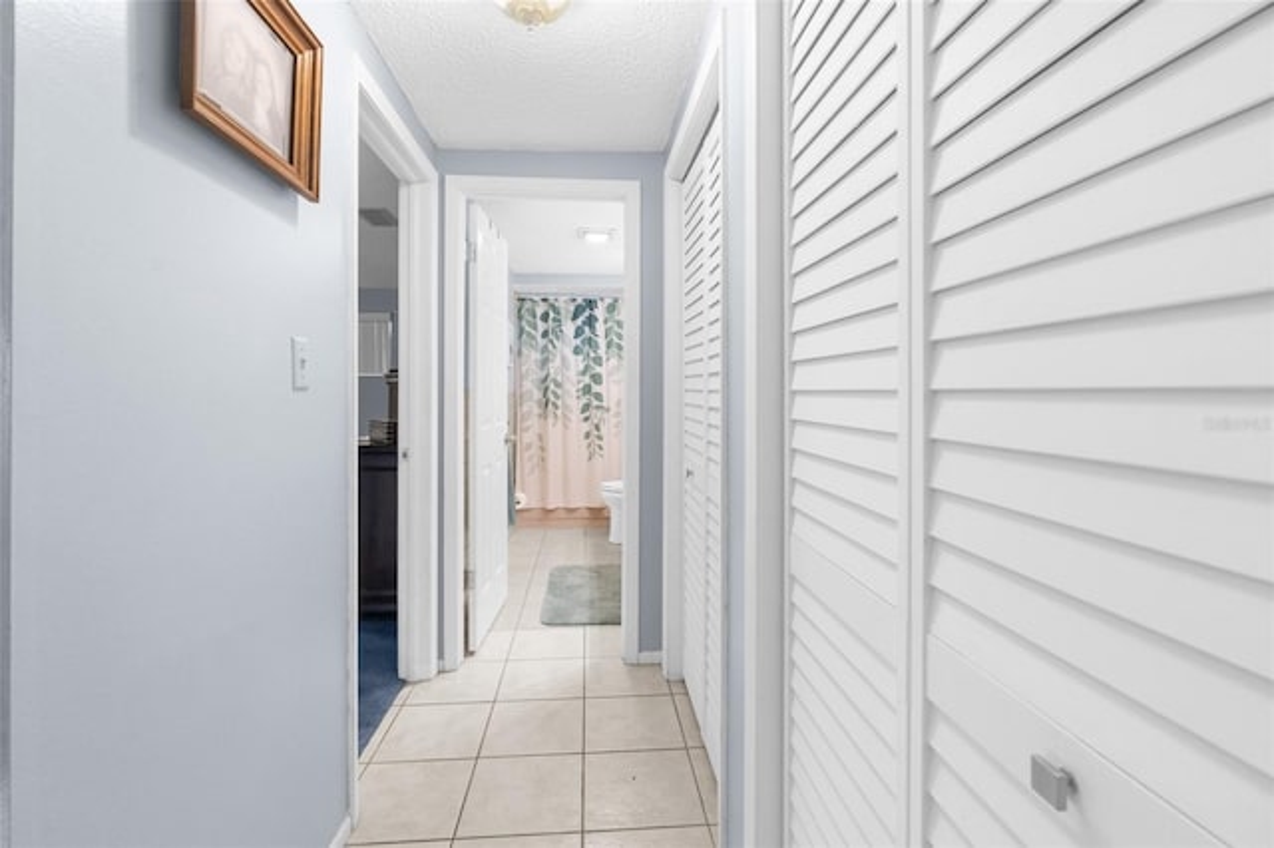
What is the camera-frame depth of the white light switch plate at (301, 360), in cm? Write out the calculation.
Edges: (299, 336), (301, 392)
Actual size across the view ≈ 12.1 cm
Apparent size = √((301 − 299)² + (392 − 336)²) = 56 px
Focal length ≈ 660 px
Distance = focal length × actual size / apparent size = 660 × 12.1 / 56 = 142.6 cm
